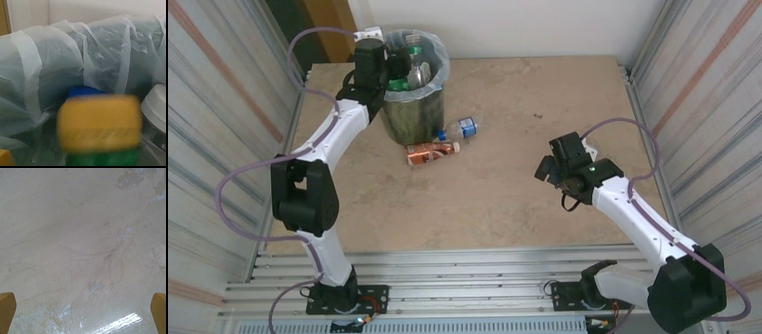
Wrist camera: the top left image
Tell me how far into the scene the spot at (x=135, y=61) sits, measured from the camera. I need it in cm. ~15.9 cm
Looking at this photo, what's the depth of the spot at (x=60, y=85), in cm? ~14.7 cm
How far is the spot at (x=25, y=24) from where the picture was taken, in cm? ~42.3 cm
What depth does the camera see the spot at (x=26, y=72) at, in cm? ~12.7 cm
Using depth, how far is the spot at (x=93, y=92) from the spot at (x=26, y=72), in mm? ~47 mm
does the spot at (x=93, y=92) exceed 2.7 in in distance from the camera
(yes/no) Yes
